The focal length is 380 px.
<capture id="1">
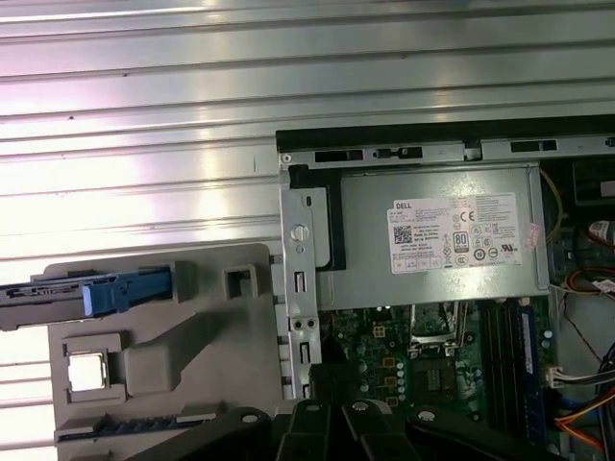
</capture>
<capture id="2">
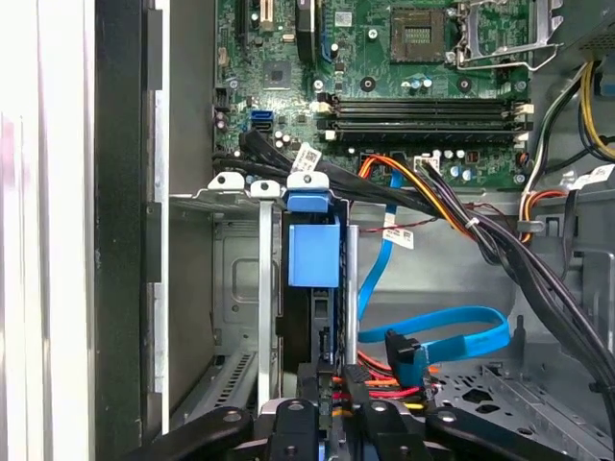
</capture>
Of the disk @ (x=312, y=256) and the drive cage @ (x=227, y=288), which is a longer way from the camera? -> The drive cage
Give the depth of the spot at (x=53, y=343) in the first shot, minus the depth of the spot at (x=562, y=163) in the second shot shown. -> 6.0 cm
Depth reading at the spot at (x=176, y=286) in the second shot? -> 21.6 cm
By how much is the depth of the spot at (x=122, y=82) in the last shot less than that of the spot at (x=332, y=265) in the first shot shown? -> 6.6 cm
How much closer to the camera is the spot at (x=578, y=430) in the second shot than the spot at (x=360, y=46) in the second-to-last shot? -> 17.9 cm
